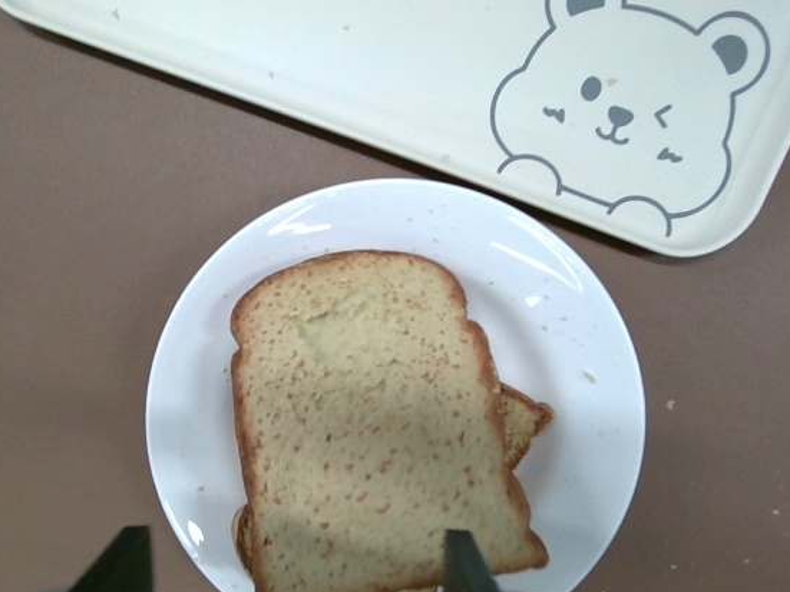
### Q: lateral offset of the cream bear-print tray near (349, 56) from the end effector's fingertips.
Right: 17 mm

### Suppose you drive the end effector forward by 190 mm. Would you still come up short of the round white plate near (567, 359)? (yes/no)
No

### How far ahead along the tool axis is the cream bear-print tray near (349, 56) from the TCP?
Approximately 117 mm

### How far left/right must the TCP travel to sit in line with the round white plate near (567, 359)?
Right: 116 mm

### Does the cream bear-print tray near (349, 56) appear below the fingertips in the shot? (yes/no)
No

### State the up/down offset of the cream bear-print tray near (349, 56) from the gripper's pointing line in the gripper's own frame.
Up: 184 mm

